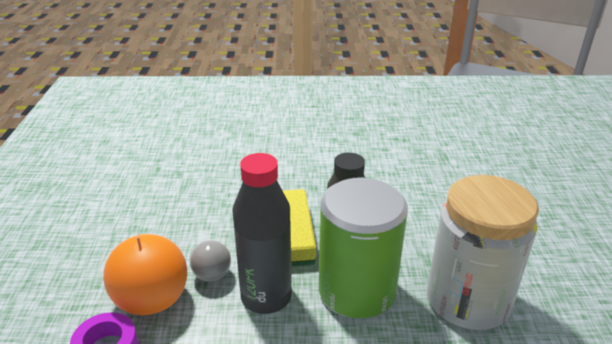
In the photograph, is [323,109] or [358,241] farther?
[323,109]

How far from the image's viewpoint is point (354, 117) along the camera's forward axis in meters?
0.807

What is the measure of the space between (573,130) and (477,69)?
124.6 centimetres

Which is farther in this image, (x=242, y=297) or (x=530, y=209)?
(x=242, y=297)

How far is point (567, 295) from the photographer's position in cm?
52.2

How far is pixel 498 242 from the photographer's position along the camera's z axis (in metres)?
0.427

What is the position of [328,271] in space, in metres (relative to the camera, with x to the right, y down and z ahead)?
(0.019, 0.088, 0.479)

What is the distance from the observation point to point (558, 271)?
0.548 meters

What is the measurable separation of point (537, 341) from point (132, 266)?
1.164 ft

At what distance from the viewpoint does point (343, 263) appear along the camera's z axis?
0.459 meters

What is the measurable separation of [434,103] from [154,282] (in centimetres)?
53.8

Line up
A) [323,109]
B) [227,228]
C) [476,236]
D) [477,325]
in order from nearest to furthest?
[476,236]
[477,325]
[227,228]
[323,109]

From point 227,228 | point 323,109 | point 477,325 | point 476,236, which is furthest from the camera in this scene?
point 323,109

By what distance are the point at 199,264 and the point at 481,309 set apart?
25.5 centimetres

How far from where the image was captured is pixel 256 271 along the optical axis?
18.58 inches

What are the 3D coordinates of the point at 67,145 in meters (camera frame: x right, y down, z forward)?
(-0.322, -0.036, 0.741)

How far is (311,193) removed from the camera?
2.142 ft

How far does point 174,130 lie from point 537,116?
53.0cm

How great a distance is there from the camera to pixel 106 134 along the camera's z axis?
76.4 cm

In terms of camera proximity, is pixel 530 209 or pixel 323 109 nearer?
pixel 530 209

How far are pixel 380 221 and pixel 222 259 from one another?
16.4 cm

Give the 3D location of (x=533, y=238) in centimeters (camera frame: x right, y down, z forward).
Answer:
(18.2, 5.3, 43.8)

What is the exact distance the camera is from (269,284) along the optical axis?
1.577ft
